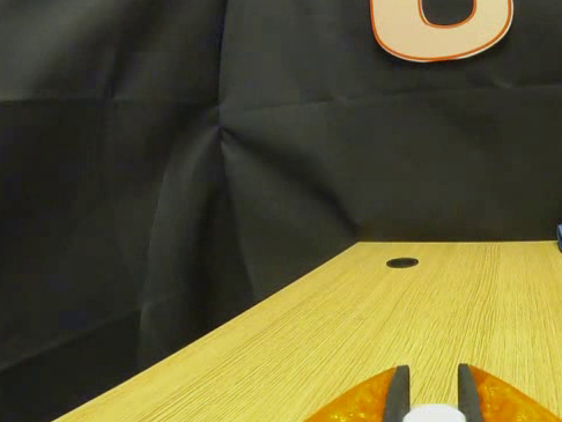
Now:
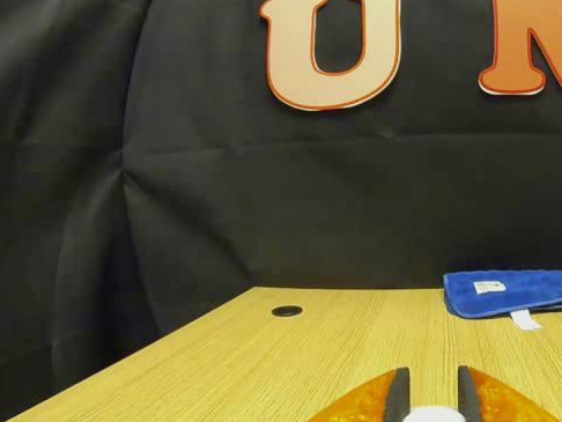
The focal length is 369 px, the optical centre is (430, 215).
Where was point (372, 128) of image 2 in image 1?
[489, 79]
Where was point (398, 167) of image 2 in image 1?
[516, 118]
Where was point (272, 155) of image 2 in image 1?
[384, 107]
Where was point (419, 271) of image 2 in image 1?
[534, 222]
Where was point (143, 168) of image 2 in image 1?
[242, 123]
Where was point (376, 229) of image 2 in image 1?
[493, 181]
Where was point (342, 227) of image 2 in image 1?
[458, 179]
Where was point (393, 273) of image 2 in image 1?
[509, 226]
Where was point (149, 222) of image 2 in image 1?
[249, 179]
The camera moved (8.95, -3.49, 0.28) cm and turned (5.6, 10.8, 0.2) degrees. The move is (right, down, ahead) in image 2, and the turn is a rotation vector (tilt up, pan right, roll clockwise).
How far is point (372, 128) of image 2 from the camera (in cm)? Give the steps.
Match in image 1: (489, 79)
Lens distortion: too large to triangulate
Depth by eye ≈ 64.6 cm
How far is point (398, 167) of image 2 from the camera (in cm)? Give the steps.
Match in image 1: (516, 118)
Lens distortion: too large to triangulate
Depth by eye ≈ 65.9 cm
